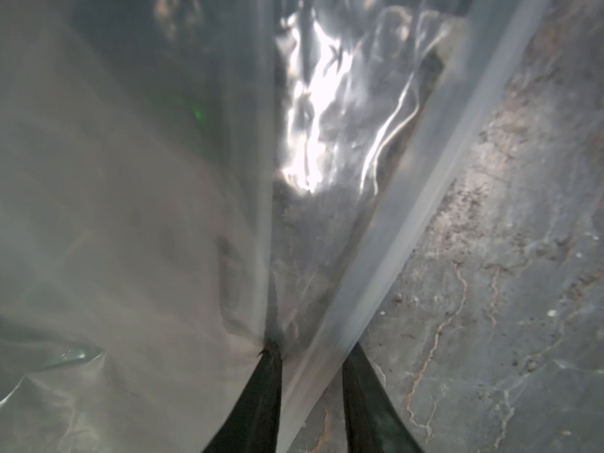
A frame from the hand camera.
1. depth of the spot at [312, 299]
9.0 centimetres.
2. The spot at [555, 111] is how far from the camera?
5.6 centimetres.
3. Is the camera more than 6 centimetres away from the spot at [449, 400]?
Yes.
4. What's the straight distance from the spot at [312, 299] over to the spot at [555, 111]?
8.2 centimetres.
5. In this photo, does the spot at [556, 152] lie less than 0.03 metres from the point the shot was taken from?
No.
